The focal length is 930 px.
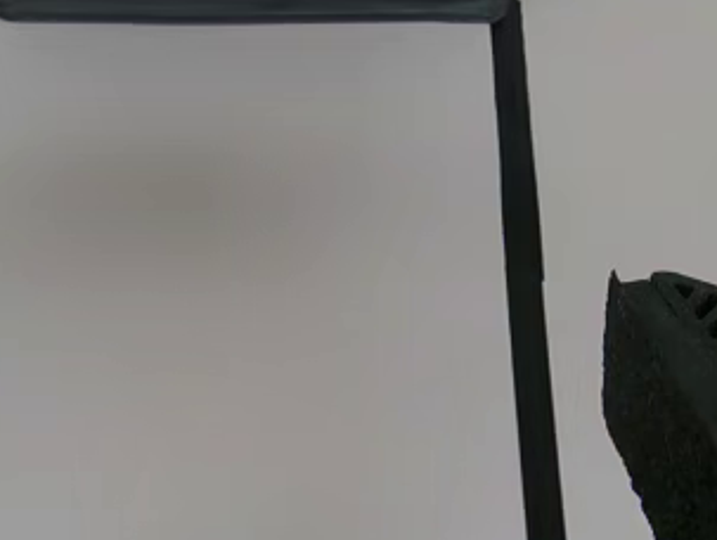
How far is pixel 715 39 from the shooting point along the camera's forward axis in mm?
536

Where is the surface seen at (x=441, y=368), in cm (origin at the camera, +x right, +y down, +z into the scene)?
(4.0, 4.7, 45.1)

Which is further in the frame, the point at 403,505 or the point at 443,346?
the point at 443,346

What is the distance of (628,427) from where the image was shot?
107 millimetres

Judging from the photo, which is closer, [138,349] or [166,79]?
[138,349]

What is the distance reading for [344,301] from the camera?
1.516ft

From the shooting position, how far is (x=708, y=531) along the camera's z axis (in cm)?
8.5

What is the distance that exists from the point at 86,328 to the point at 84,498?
0.267 feet

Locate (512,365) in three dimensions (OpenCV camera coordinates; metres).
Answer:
(0.075, 0.046, 0.453)

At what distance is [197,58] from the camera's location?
1.696ft

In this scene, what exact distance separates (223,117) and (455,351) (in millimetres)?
178

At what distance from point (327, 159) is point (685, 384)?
41.1 centimetres

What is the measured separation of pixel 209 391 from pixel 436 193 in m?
0.156

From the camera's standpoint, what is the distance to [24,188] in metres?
0.481

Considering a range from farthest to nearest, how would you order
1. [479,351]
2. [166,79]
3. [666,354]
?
[166,79]
[479,351]
[666,354]

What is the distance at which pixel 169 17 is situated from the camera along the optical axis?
519 millimetres

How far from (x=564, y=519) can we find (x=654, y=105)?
0.236m

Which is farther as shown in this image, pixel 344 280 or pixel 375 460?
pixel 344 280

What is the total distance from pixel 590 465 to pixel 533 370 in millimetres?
51

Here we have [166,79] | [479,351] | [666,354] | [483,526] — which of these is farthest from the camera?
[166,79]

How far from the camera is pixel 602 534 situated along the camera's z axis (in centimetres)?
42.2

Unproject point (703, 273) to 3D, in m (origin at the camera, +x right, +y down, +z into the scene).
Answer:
(0.178, 0.002, 0.477)

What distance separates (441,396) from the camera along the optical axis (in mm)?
445
